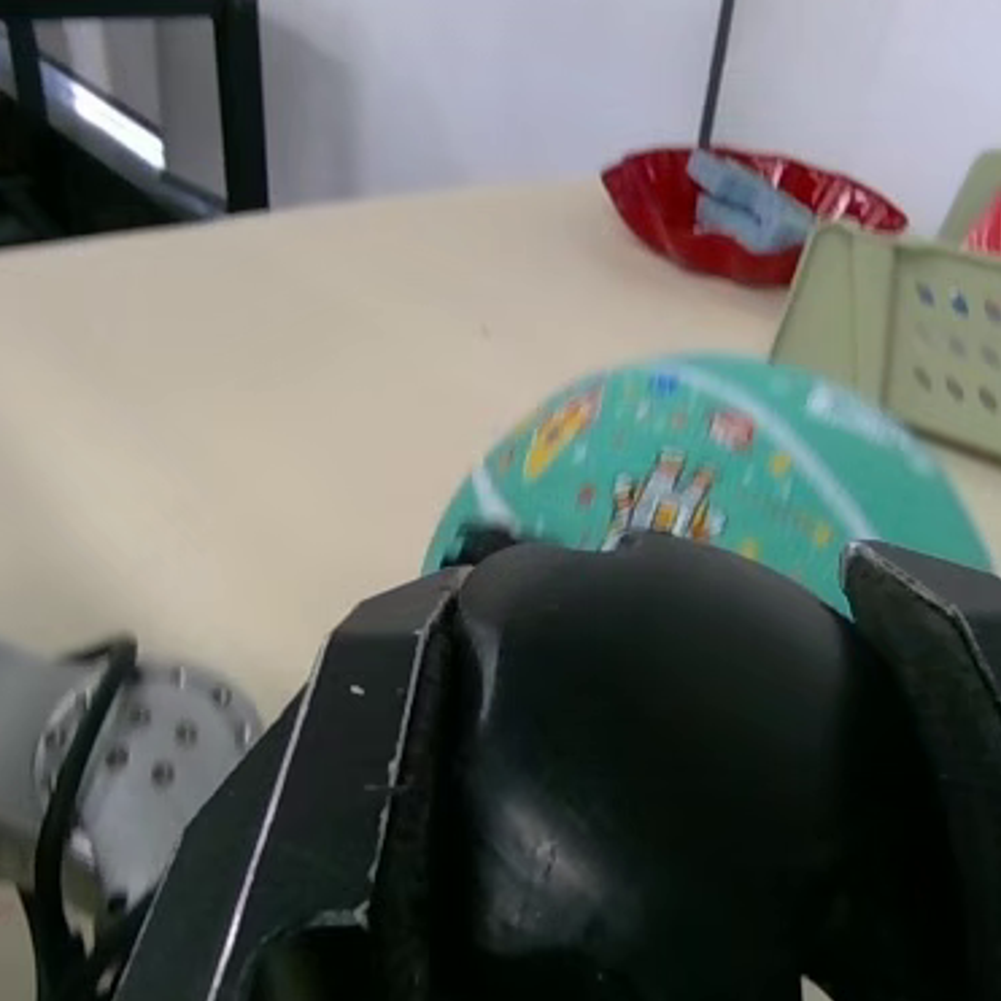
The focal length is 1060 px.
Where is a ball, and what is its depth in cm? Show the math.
Position in the image: (710, 457)
Edges: (490, 452), (962, 501)
Size in the image = √((962 − 490)² + (501 − 452)²) = 475 px
Physical size ≈ 13.0 cm
Depth = focal length × physical size / size in the image = 1060 × 13.0 / 475 = 29.0 cm
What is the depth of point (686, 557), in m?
0.086
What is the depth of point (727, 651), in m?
0.076
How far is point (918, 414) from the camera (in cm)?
58.0
